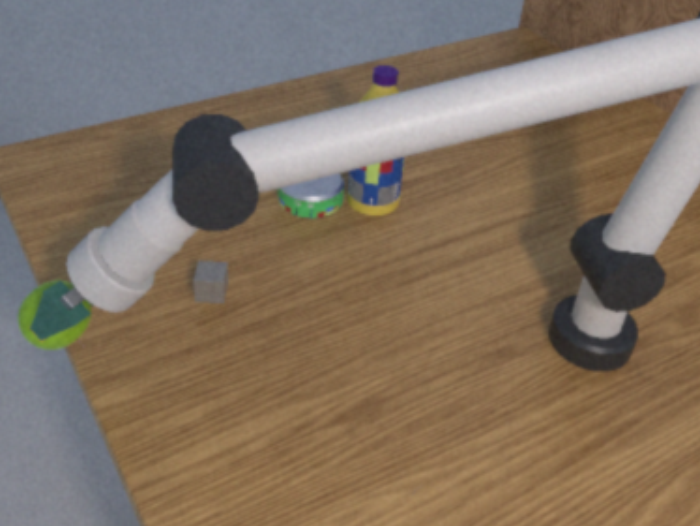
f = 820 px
Which is nearer in depth, the spot at (609, 311) or the can seen at (313, 197)?

The spot at (609, 311)

What is the true 3D distance from the can seen at (313, 197) to the block seen at (210, 281)? Roughly is fine.

191 millimeters

the depth at the block seen at (210, 281)? Roughly is fine.

894 millimeters

How far away does the spot at (641, 27) sit from the point where this was shot? Roughly is fine.

1294 millimeters

What's the distance to the spot at (510, 98) from the camera position? Roughly is fine.

650 millimeters

